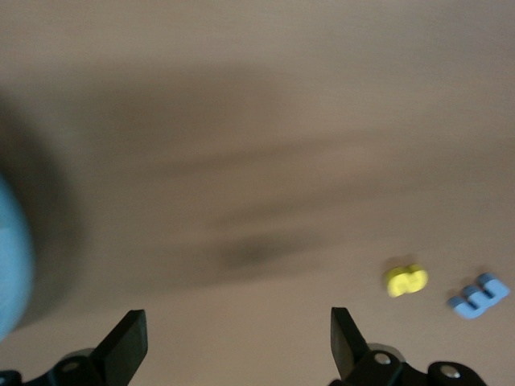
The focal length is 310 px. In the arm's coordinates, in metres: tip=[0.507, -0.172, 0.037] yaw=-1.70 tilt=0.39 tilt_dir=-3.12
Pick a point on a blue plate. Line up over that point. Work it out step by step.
Blue plate: at (17, 255)
Going straight down, the gripper lands at: (239, 260)
Offset right in the image ≈ -0.123 m
Offset up in the image ≈ 0.025 m
Image right, in the arm's axes = (cos(yaw), sin(yaw)) = (cos(-1.70), sin(-1.70)) = (-0.129, -0.992)
Image up, in the arm's axes = (-sin(yaw), cos(yaw)) = (0.992, -0.129)
Move = offset right · image right + offset up · image up = -0.123 · (-0.129, -0.992) + 0.025 · (0.992, -0.129) = (0.041, 0.119) m
New position = tip + move = (0.507, -0.172) + (0.041, 0.119) = (0.548, -0.053) m
Length of the move = √(0.041² + 0.119²) = 0.126 m
Already lined up (within 0.02 m)? 0.126 ≥ 0.02, so no
